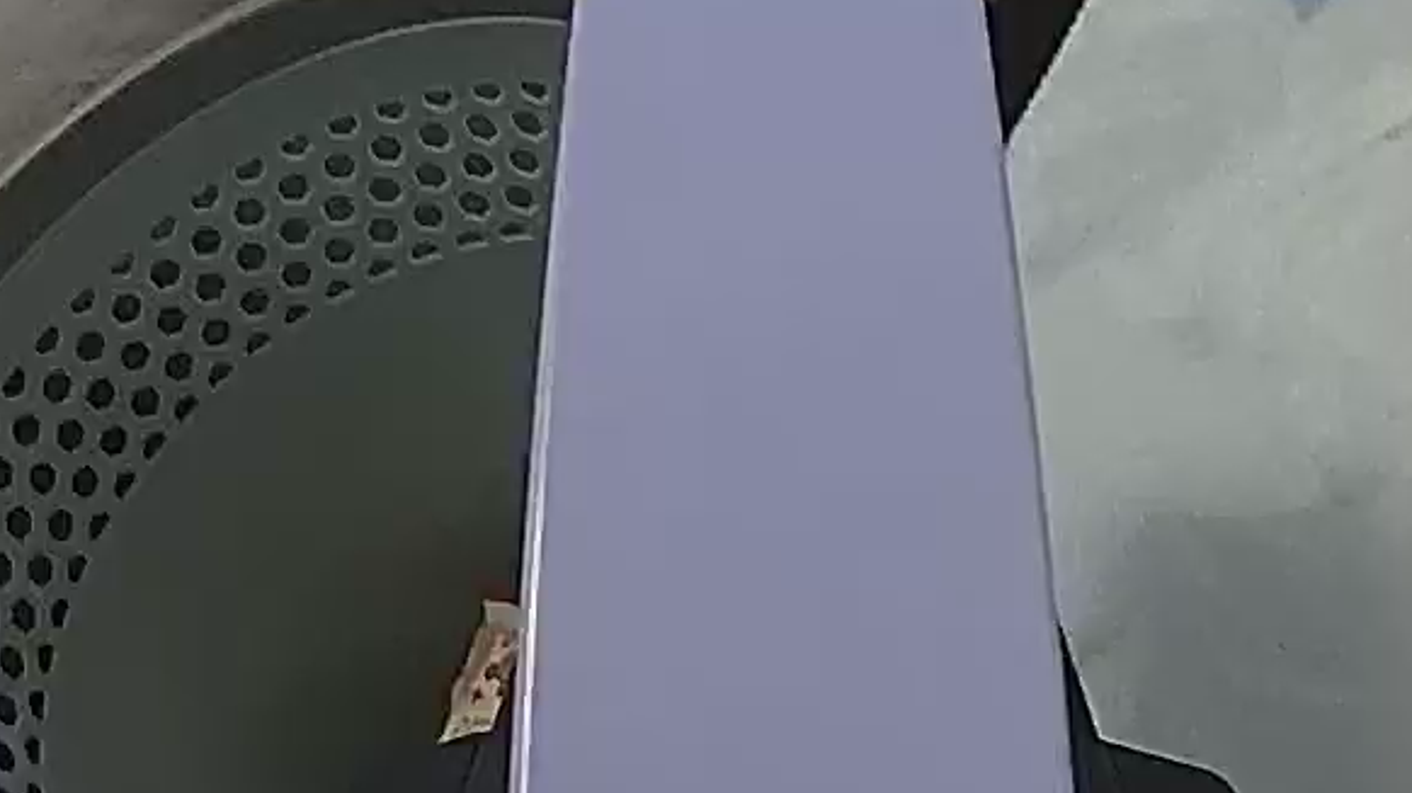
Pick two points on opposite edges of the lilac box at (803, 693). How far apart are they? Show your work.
True size: about 3.2 cm
Edge pixels: (518, 708), (1063, 680)
Size in pixels = sqrt((1063 - 518)^2 + (708 - 680)^2) = 546 px
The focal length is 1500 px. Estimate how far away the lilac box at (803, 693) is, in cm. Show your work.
Distance from the camera = focal length * true size / size in pixels = 1500 * 3.2 / 546 = 8.8 cm
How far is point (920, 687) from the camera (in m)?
0.08
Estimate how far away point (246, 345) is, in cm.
40.3
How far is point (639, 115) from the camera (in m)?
0.10
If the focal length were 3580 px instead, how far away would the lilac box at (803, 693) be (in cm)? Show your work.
Distance from the camera = focal length * true size / size in pixels = 3580 * 3.2 / 546 = 21.0 cm
